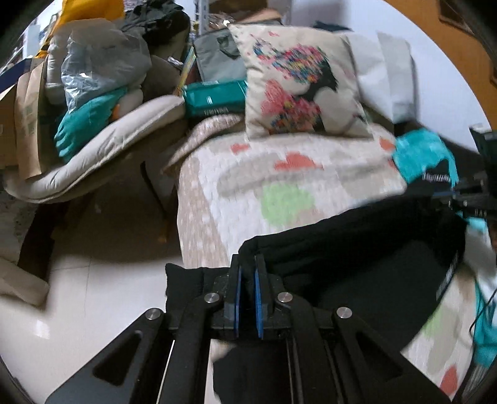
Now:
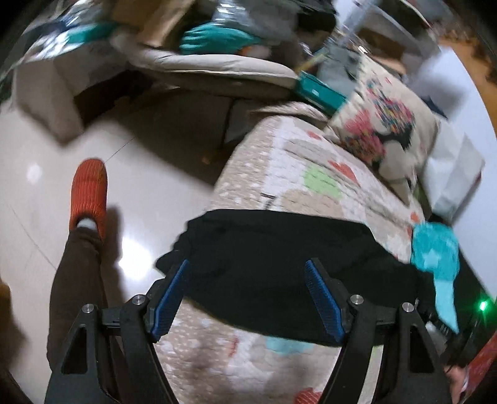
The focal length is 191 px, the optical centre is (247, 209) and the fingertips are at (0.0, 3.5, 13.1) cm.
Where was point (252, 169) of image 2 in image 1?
[207, 249]
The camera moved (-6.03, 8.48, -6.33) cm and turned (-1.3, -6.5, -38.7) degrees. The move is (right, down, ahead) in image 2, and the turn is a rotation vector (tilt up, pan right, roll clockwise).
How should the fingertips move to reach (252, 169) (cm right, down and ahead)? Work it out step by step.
Same point in image 1: (207, 249)
Lens distortion: small
Without the rotation = (207, 249) rotated by (1.3, 6.5, 38.7) degrees = (213, 218)
Parallax in y = 218 - 169 = 49 px
Pixels from centre = 218 - 209 = 9 px
Depth = (focal length * move down - pixels from centre * move ahead) / parallax = (191 * 8.48 - 9 * (-6.33)) / 49 = (1619.68 - (-56.97)) / 49 = 1676.65 / 49 = 34.2 cm
Right of the camera: about 0.7 cm
Down from the camera: about -7.3 cm
From the fingertips = (right, down, depth) - fingertips = (0.7, -7.3, 34.2) - (0.0, 3.5, 13.1) = (0.7, -10.8, 21.1) cm
Is that point where the fingertips would close? no
